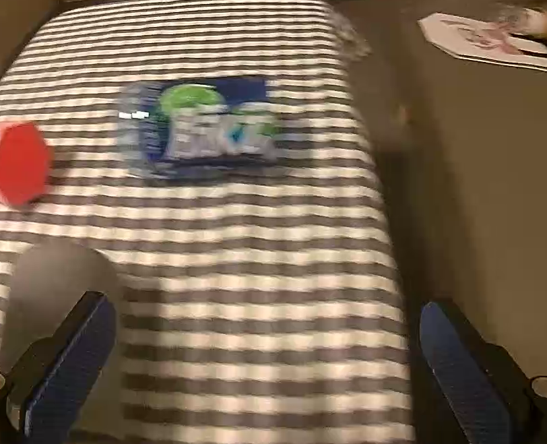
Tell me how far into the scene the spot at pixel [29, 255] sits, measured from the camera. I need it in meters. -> 0.203 meters
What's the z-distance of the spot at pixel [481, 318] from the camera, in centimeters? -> 47.9 centimeters
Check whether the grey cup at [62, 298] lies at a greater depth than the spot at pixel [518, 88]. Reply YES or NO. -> NO
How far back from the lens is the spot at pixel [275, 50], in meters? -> 0.417 meters
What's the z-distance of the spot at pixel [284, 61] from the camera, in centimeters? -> 40.3 centimeters
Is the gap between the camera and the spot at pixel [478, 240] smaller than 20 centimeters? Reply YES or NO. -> NO
